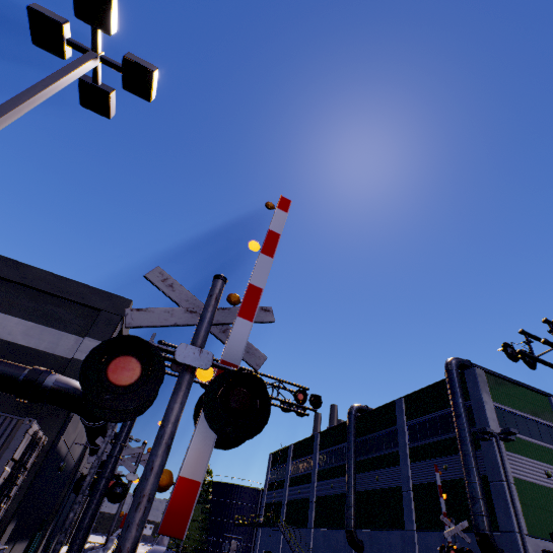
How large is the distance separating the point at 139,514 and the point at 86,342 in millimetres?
13585

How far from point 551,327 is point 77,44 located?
46.7 feet

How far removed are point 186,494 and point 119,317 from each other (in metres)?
14.1

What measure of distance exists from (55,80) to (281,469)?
5288 centimetres

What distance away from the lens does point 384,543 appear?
982 inches

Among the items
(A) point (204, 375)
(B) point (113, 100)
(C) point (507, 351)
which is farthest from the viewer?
(C) point (507, 351)

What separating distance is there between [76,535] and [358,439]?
28.9 meters

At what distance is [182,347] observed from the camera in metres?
3.69

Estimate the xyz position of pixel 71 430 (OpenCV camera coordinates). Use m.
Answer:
(-9.61, 7.30, 15.31)

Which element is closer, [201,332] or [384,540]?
[201,332]

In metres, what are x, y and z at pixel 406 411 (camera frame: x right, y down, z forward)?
(11.70, 12.20, 28.30)

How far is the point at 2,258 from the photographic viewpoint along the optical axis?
15.0 metres

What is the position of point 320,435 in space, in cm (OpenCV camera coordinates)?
(563, 2051, 4056)

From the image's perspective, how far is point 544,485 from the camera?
19802mm

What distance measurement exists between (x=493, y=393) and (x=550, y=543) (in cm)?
866

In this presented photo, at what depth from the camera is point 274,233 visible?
18.4 ft

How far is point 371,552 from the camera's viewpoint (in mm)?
25717

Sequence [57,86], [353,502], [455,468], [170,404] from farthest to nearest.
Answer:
[353,502] → [455,468] → [57,86] → [170,404]

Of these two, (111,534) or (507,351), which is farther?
(111,534)

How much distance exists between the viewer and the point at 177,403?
11.2 feet

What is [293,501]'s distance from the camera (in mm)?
40380

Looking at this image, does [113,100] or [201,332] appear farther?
[113,100]

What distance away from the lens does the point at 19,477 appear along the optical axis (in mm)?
9036
